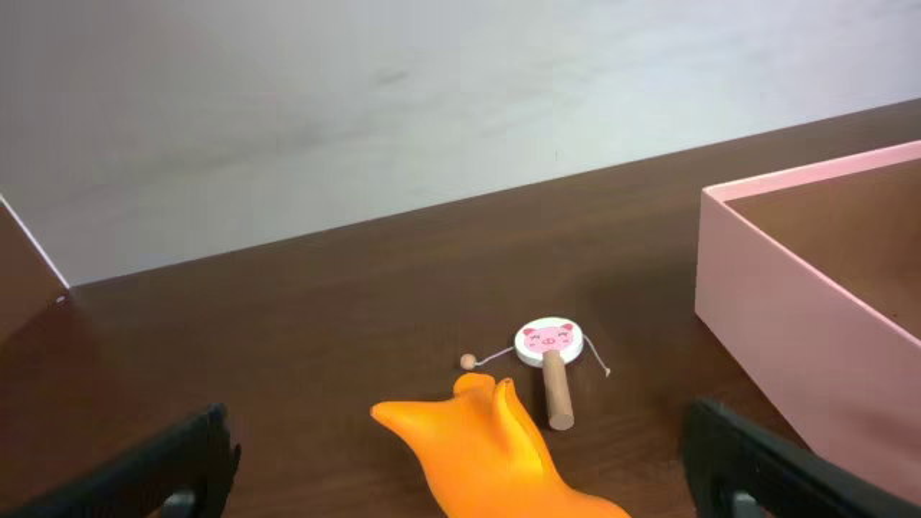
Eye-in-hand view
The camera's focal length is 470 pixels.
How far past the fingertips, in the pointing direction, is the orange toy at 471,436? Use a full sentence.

The remaining forward travel before the fingers are even with the orange toy at 471,436 is 9.3cm.

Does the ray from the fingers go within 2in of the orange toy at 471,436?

no

